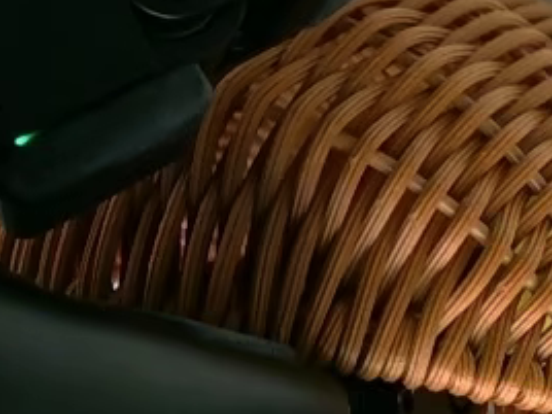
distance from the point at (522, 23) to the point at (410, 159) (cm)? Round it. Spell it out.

four centimetres

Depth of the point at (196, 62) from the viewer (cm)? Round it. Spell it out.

eight centimetres

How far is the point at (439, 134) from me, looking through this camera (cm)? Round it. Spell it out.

eleven centimetres

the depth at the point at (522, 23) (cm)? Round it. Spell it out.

twelve centimetres

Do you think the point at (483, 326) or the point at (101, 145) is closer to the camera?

the point at (101, 145)

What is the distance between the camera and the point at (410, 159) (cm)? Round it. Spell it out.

eleven centimetres

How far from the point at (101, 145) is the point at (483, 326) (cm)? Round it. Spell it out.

five centimetres

